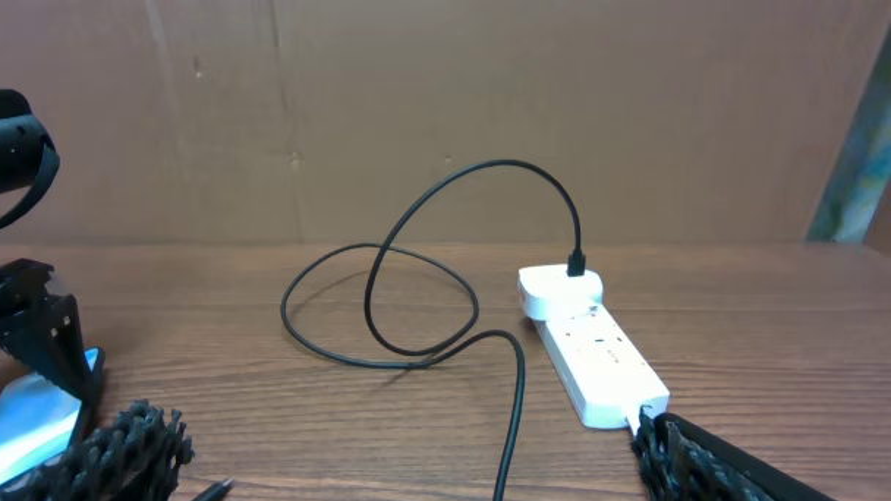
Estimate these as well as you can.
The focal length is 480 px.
The phone is positioned to the gripper's left.
Counting only the direction the gripper points, the phone is ahead of the jaw tips by 18.3 cm.
